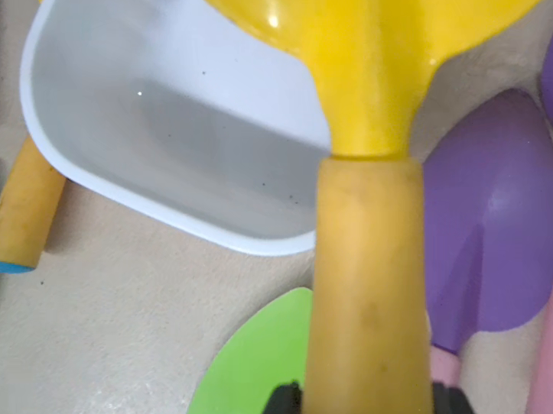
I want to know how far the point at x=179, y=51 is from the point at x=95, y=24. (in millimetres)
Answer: About 46 millimetres.
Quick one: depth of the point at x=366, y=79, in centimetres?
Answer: About 8.0 centimetres.
